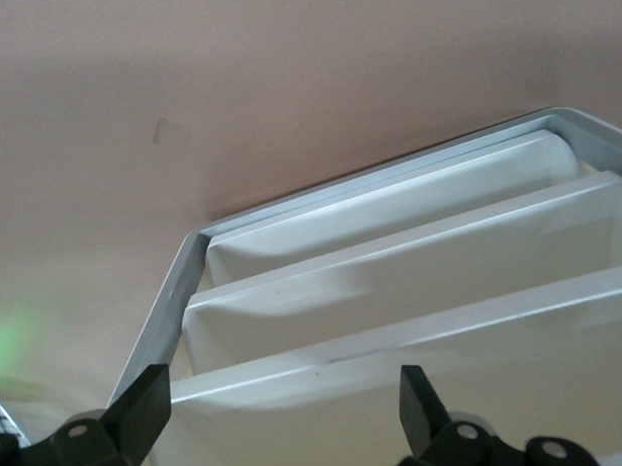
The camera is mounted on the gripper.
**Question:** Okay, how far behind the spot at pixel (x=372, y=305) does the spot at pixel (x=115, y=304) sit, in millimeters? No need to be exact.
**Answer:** 131

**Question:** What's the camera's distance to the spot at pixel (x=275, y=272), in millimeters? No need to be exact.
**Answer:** 237

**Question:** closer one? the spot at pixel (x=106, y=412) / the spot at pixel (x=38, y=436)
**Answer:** spot at pixel (x=106, y=412)

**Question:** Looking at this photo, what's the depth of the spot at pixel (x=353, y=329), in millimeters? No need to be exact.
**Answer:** 247

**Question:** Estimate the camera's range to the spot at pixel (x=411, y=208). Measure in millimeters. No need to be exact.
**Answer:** 278

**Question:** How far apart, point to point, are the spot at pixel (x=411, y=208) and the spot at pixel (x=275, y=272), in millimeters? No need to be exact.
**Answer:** 109

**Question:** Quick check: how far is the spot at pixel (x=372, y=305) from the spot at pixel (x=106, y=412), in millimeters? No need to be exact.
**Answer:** 158

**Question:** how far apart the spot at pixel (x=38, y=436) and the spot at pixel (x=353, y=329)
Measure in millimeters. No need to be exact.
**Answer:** 504

